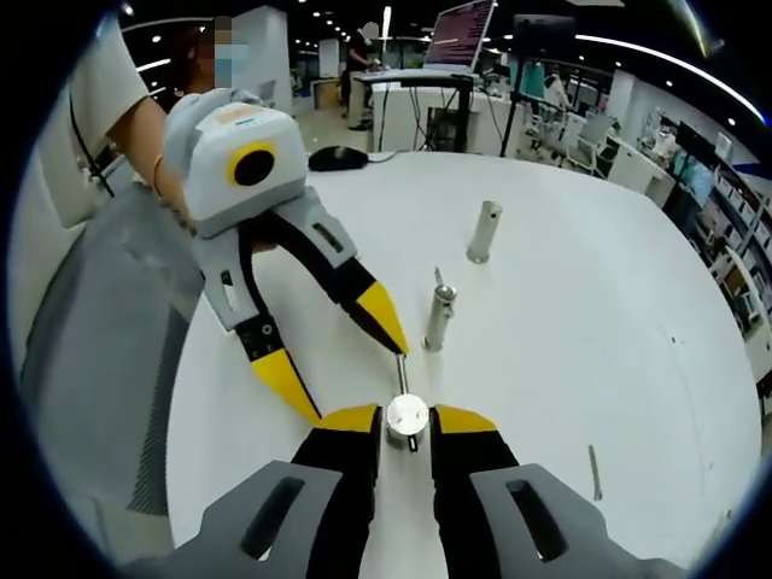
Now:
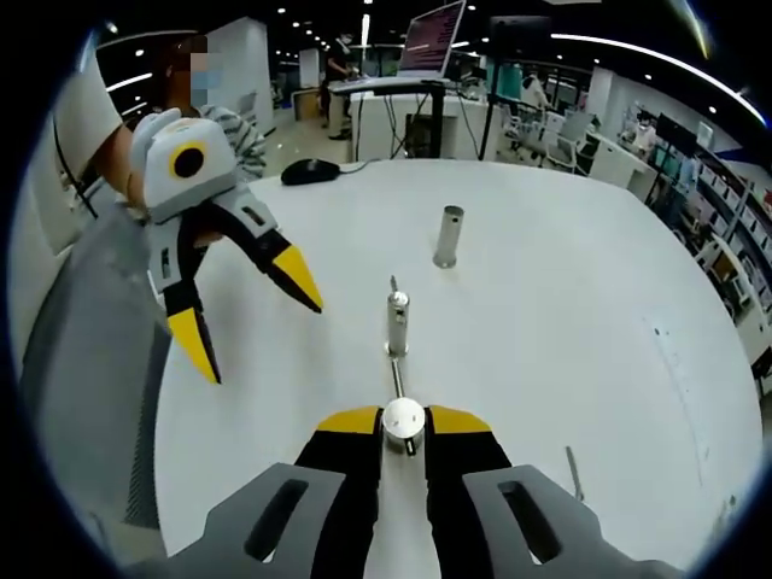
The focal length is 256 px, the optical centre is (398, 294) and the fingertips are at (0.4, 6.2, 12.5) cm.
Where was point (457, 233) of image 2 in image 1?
[493, 229]
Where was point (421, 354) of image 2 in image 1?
[454, 348]
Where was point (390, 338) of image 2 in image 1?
[428, 331]
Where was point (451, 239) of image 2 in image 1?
[487, 235]
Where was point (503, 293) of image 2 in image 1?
[534, 292]
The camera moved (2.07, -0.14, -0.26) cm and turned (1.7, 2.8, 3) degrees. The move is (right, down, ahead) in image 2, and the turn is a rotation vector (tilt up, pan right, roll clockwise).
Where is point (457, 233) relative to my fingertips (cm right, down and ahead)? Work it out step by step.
Same point in image 1: (493, 229)
Lens distortion: too large to triangulate
Depth by eye: about 23.5 cm
Right of the camera: about 5.6 cm
Down from the camera: about -5.9 cm
Offset = (right, down, depth) - fingertips = (5.6, -5.9, 23.5) - (0.4, 6.2, 12.5) = (5.2, -12.1, 11.0) cm
Between the fingers? no
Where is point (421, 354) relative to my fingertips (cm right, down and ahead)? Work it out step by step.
Same point in image 1: (454, 348)
Lens distortion: too large to triangulate
Depth by eye: about 20.0 cm
Right of the camera = (x - centre x) * depth / focal length = (421 - 398) * 20.0 / 256 = 1.8 cm
Down from the camera = (y - centre y) * depth / focal length = (354 - 294) * 20.0 / 256 = 4.7 cm
Offset = (right, down, depth) - fingertips = (1.8, 4.7, 20.0) - (0.4, 6.2, 12.5) = (1.4, -1.5, 7.5) cm
Between the fingers? no
